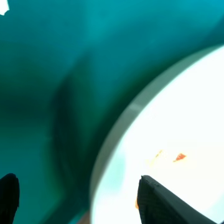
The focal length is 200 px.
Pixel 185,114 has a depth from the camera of 152 millimeters.
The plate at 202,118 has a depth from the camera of 163 millimeters.
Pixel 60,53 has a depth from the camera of 110 millimeters.
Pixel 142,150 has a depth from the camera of 142 millimeters.
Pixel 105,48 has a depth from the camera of 119 millimeters.
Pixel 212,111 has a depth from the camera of 166 millimeters.
